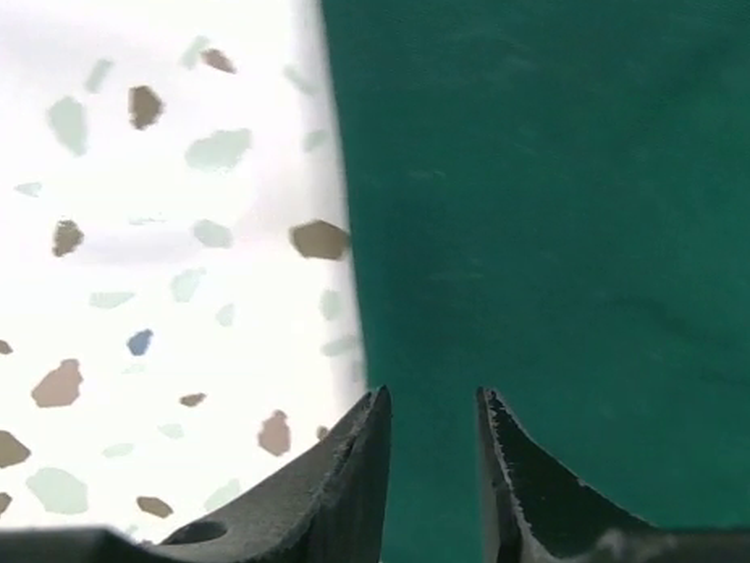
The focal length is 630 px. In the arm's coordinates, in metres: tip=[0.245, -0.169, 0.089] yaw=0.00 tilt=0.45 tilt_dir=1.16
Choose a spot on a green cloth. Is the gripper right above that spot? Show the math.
Green cloth: at (661, 135)
Where the gripper would land: (409, 301)
Gap right in the picture ≈ 0.077 m
Gap up in the picture ≈ 0.049 m
Picture right, in the arm's axes = (cos(yaw), sin(yaw)) = (cos(0.00), sin(0.00)) = (1.000, 0.000)
Picture up, in the arm's axes = (-sin(yaw), cos(yaw)) = (0.000, 1.000)
Move = gap right * picture right + gap up * picture up = 0.077 * (1.000, 0.000) + 0.049 * (0.000, 1.000) = (0.077, 0.049) m
Target = tip + move = (0.245, -0.169) + (0.077, 0.049) = (0.322, -0.120) m
Distance to move = sqrt(0.077^2 + 0.049^2) = 0.091 m
Lined up (within 0.02 m)? 0.091 >= 0.02, so no
